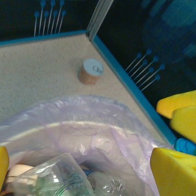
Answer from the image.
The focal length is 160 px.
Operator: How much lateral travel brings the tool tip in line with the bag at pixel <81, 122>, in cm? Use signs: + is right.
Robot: 0.2
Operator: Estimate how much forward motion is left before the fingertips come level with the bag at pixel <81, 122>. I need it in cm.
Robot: 4.9
